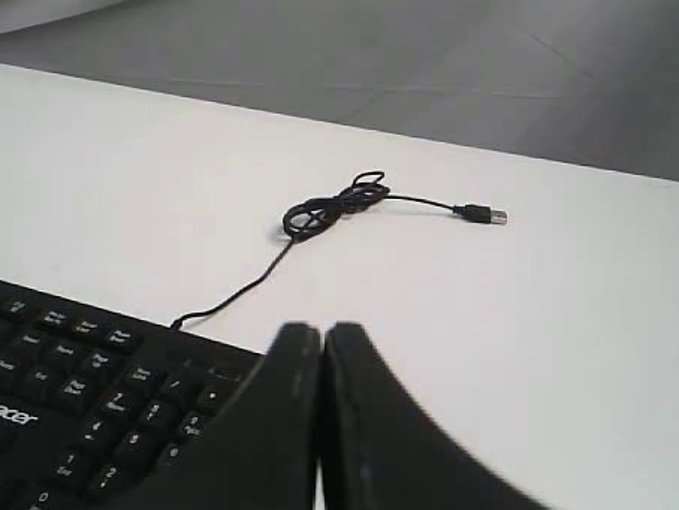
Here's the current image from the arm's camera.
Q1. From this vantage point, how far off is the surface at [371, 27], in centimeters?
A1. 95.0 cm

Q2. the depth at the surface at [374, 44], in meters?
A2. 0.959 m

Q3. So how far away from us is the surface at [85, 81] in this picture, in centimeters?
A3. 69.6 cm

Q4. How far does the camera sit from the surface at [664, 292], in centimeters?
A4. 48.1 cm

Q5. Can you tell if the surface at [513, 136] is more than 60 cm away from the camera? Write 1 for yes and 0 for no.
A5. 1

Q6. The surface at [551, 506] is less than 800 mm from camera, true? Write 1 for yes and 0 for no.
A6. 1

